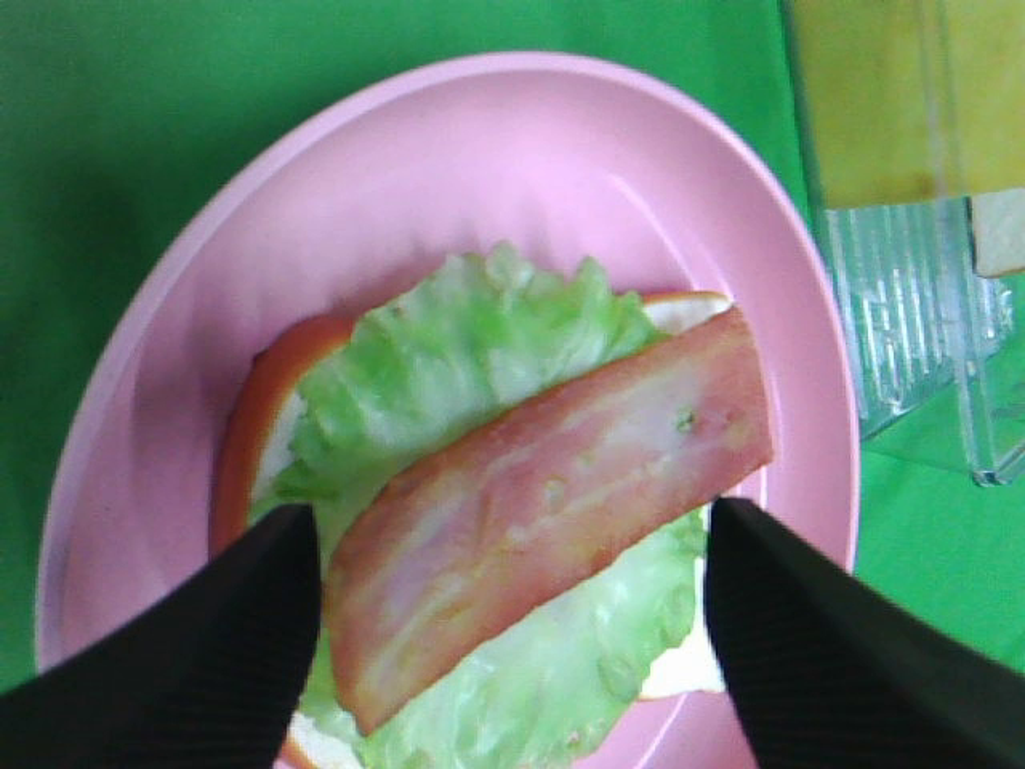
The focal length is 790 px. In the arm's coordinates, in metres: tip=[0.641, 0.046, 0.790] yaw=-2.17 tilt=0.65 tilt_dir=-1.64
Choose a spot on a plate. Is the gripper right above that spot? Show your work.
Plate: pixel (564, 156)
Going straight down, the gripper lands at: (412, 510)
Error right in the image ≈ 0.050 m
Error up in the image ≈ 0.074 m
Image right, in the arm's axes = (cos(yaw), sin(yaw)) = (cos(-2.17), sin(-2.17)) = (-0.564, -0.826)
Image up, in the arm's axes = (-sin(yaw), cos(yaw)) = (0.826, -0.564)
Move = error right × image right + error up × image up = 0.050 × (-0.564, -0.826) + 0.074 × (0.826, -0.564) = (0.033, -0.083) m
Goal = tip + move = (0.641, 0.046) + (0.033, -0.083) = (0.674, -0.037) m
Distance to move = √(0.033² + (-0.083)²) = 0.089 m
Lined up (within 0.02 m)? 0.089 ≥ 0.02, so no
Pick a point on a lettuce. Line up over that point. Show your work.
Lettuce: pixel (492, 329)
Going straight down, the gripper lands at: (412, 510)
Error right in the image ≈ 0.022 m
Error up in the image ≈ 0.034 m
Image right, in the arm's axes = (cos(yaw), sin(yaw)) = (cos(-2.17), sin(-2.17)) = (-0.564, -0.826)
Image up, in the arm's axes = (-sin(yaw), cos(yaw)) = (0.826, -0.564)
Move = error right × image right + error up × image up = 0.022 × (-0.564, -0.826) + 0.034 × (0.826, -0.564) = (0.016, -0.037) m
Goal = tip + move = (0.641, 0.046) + (0.016, -0.037) = (0.657, 0.009) m
Distance to move = √(0.016² + (-0.037)²) = 0.040 m
Lined up to begin with (within 0.02 m)? 0.040 ≥ 0.02, so no
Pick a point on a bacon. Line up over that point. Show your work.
Bacon: pixel (529, 505)
Going straight down, the gripper lands at: (412, 510)
Error right in the image ≈ 0.027 m
Error up in the image ≈ -0.002 m
Image right, in the arm's axes = (cos(yaw), sin(yaw)) = (cos(-2.17), sin(-2.17)) = (-0.564, -0.826)
Image up, in the arm's axes = (-sin(yaw), cos(yaw)) = (0.826, -0.564)
Move = error right × image right + error up × image up = 0.027 × (-0.564, -0.826) + (-0.002) × (0.826, -0.564) = (-0.017, -0.021) m
Goal = tip + move = (0.641, 0.046) + (-0.017, -0.021) = (0.624, 0.025) m
Distance to move = √((-0.017)² + (-0.021)²) = 0.027 m
Lined up to begin with (within 0.02 m)? 0.027 ≥ 0.02, so no
